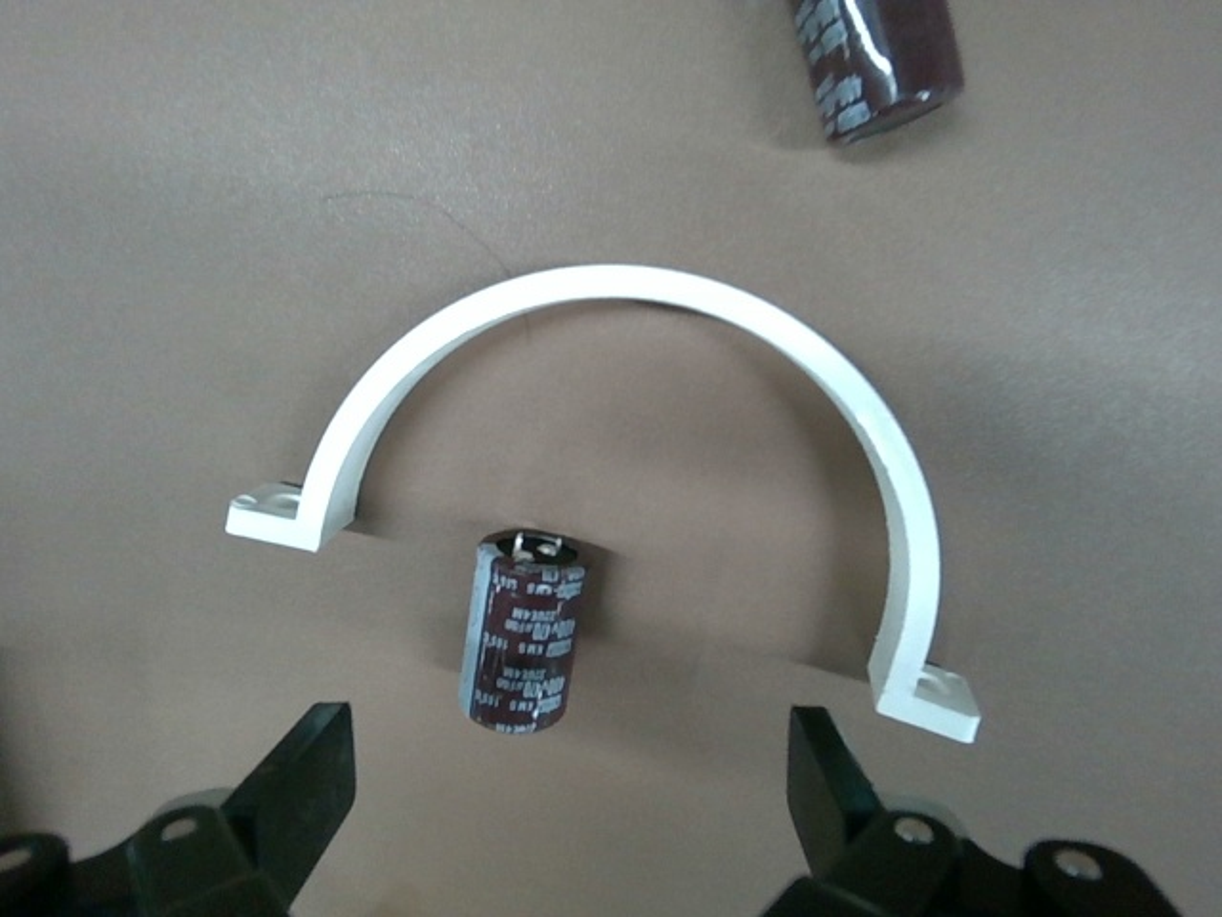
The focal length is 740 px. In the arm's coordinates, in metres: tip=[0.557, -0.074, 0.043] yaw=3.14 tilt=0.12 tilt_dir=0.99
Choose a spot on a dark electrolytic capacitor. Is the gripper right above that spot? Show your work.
Dark electrolytic capacitor: at (526, 631)
Where the gripper would land: (592, 648)
Gap right in the image ≈ -0.014 m
Gap up in the image ≈ 0.017 m
Image right, in the arm's axes = (cos(yaw), sin(yaw)) = (cos(3.14), sin(3.14)) = (-1.000, 0.002)
Image up, in the arm's axes = (-sin(yaw), cos(yaw)) = (-0.002, -1.000)
Move = gap right × image right + gap up × image up = -0.014 × (-1.000, 0.002) + 0.017 × (-0.002, -1.000) = (0.014, -0.017) m
Target = tip + move = (0.557, -0.074) + (0.014, -0.017) = (0.571, -0.091) m
Distance to move = √(0.014² + (-0.017)²) = 0.022 m
Lined up (within 0.02 m)? 0.022 ≥ 0.02, so no
